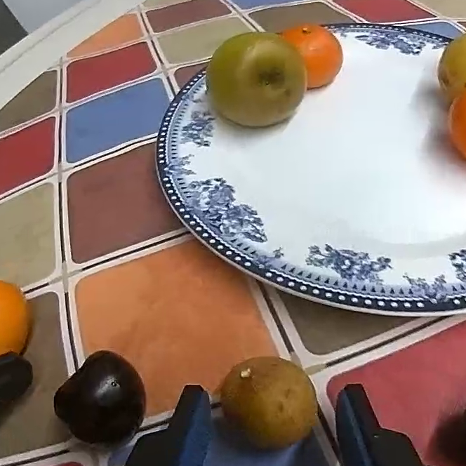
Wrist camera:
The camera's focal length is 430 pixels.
1. If depth is the z coordinate along the optical axis, pointing away from the lens, is the depth of the green apple lower than that of the brownish fruit at [270, 401]?
no
2. Would the brownish fruit at [270, 401] take up more of the picture if it were relocated to the green apple's position?
no
3. Where would you grab the blue-rimmed plate at [365, 281], its left or right side, to pull it out toward the nearest side edge of the image?
right
